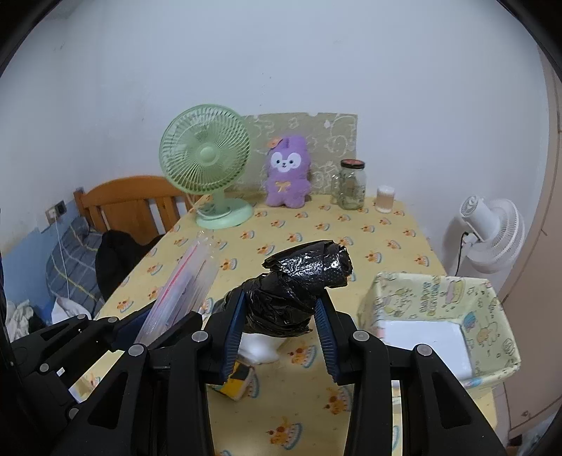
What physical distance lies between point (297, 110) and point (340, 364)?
0.684m

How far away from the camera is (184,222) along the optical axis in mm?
613

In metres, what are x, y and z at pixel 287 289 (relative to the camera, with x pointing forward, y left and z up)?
(0.103, -0.004, -0.024)

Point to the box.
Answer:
(491, 316)

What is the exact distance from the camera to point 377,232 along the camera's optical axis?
0.501 metres

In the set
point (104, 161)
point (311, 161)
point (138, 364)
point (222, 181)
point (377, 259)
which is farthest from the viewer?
point (104, 161)

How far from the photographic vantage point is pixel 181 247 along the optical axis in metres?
0.503

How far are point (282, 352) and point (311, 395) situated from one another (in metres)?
0.075

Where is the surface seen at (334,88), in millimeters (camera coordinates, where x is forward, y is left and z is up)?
(523, -167, 461)

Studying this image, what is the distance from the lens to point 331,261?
10.0cm

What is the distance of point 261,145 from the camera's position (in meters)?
0.661

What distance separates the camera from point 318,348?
270mm

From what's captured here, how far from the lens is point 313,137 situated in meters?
0.623

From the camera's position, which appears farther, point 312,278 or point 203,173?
point 203,173

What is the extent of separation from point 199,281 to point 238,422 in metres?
0.191

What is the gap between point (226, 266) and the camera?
17.18 inches

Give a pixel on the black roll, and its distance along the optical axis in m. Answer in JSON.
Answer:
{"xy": [301, 277], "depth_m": 0.102}

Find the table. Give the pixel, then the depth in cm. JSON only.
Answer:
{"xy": [386, 224], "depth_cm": 53.6}

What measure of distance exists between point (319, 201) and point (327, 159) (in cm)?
14.2

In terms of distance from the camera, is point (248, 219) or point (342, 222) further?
point (248, 219)
